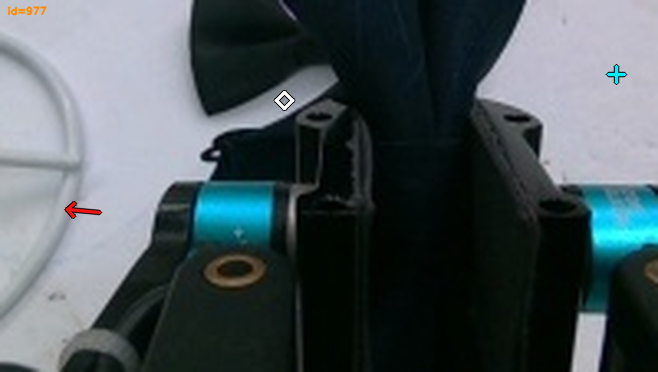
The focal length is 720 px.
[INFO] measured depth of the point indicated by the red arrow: 9.2 inches.
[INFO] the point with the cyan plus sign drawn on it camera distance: 9.9 inches.
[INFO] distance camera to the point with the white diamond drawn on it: 9.9 inches.
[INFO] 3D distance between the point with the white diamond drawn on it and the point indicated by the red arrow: 3.2 inches.
